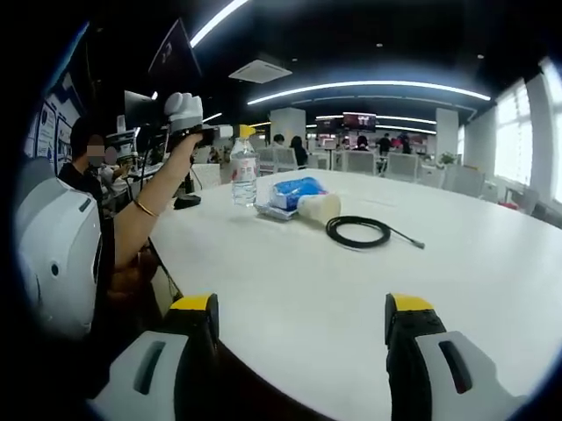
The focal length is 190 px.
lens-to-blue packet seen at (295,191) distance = 47.2 centimeters
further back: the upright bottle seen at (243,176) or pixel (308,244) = the upright bottle seen at (243,176)
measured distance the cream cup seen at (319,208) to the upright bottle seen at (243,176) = 18.0 centimeters
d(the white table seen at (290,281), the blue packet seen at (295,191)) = 27.3 centimeters
